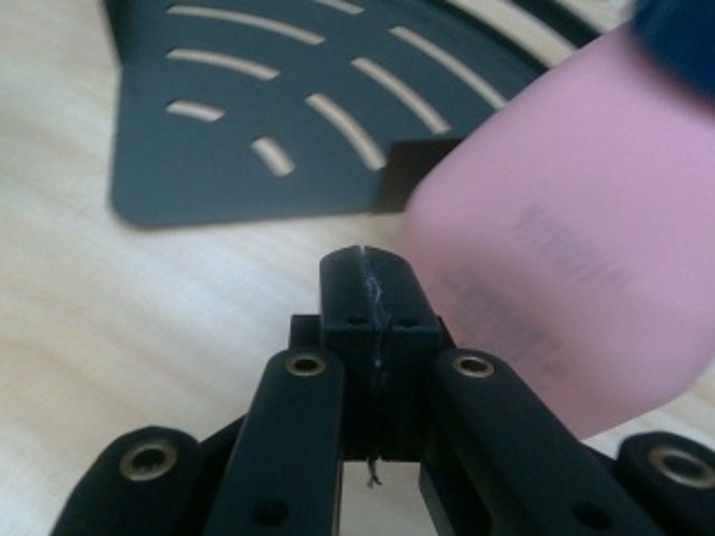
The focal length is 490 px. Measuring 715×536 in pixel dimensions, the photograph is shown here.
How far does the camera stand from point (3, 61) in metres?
0.21

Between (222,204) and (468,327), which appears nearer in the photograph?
(468,327)

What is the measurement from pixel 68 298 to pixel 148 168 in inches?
2.45

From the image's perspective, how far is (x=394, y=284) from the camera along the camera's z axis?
0.09 m

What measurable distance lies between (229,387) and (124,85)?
154mm

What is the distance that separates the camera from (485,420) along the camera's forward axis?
0.206 ft

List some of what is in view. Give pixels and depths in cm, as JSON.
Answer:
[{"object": "pink bottle", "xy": [611, 224], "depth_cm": 10.3}]

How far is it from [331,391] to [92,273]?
13.3 cm

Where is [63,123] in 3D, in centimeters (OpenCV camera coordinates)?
(-12.8, -6.3, 20.0)

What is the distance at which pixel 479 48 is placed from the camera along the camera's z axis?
10.74 inches

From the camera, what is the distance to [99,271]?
6.48 inches

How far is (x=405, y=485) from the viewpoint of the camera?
0.14 meters

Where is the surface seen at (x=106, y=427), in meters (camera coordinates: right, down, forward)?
(-0.075, 0.048, 0.137)

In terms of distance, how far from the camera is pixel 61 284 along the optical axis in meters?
0.16

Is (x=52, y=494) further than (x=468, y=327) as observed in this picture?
Yes

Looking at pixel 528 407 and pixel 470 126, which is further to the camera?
pixel 470 126

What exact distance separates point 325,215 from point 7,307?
0.12 metres

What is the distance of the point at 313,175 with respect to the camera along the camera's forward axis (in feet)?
0.67
